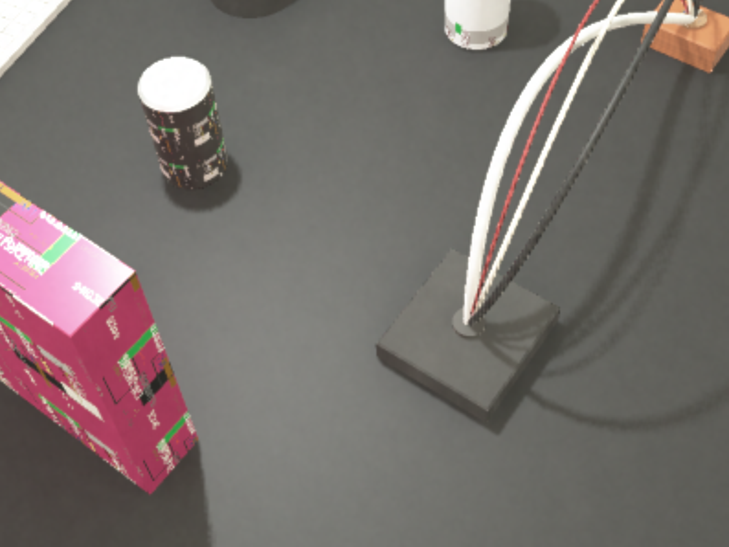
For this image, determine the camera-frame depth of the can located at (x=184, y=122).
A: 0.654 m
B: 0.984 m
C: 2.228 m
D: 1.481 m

B

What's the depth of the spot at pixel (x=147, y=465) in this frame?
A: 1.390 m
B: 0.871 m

B

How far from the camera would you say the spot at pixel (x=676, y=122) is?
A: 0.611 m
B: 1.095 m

B

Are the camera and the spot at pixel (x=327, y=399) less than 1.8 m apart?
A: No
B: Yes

B

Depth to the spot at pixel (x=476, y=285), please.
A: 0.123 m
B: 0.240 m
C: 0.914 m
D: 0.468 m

C

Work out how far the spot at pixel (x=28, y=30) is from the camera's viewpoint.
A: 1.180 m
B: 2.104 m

A

